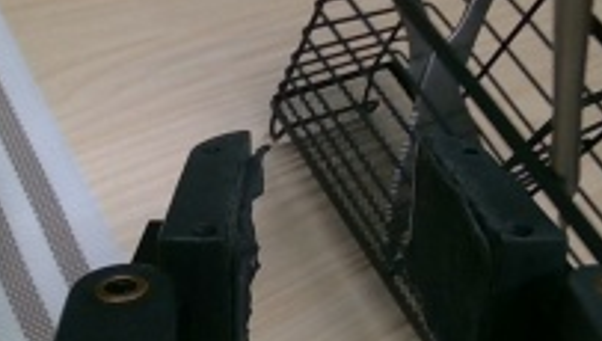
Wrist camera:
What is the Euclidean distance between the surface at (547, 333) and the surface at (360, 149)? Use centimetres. My estimate is 25.2 cm.
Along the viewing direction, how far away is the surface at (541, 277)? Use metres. That's 0.077 m.
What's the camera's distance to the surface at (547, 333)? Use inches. I'd say 3.1 in.
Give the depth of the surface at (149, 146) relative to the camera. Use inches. Close to 12.0 in.
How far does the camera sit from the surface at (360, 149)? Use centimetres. It's roughly 32.9 cm from the lens.
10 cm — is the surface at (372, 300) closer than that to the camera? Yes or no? no
